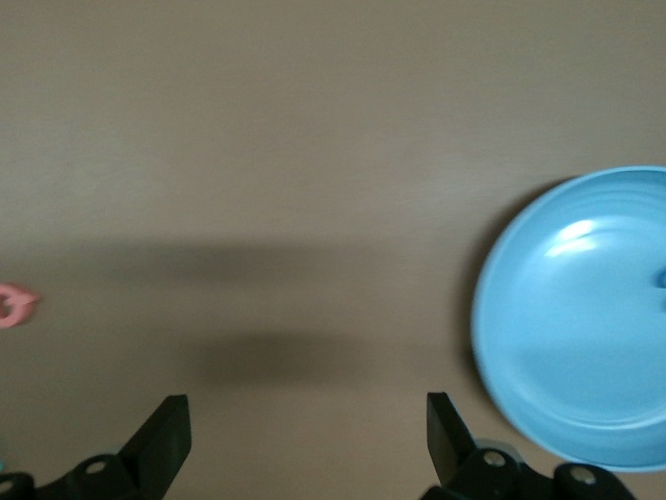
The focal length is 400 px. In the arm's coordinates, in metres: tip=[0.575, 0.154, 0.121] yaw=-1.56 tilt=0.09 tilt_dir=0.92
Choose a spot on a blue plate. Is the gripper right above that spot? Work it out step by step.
Blue plate: pixel (569, 311)
Going straight down, the gripper lands at: (331, 324)
Error right in the image: about 0.165 m
Error up in the image: about 0.009 m
Image right, in the arm's axes = (cos(yaw), sin(yaw)) = (cos(-1.56), sin(-1.56)) = (0.011, -1.000)
Image up, in the arm's axes = (-sin(yaw), cos(yaw)) = (1.000, 0.011)
Move = error right * image right + error up * image up = 0.165 * (0.011, -1.000) + 0.009 * (1.000, 0.011) = (0.011, -0.165) m
New position = tip + move = (0.575, 0.154) + (0.011, -0.165) = (0.586, -0.011) m
Distance to move = sqrt(0.011^2 + (-0.165)^2) = 0.165 m
Lined up (within 0.02 m)? 0.165 >= 0.02, so no
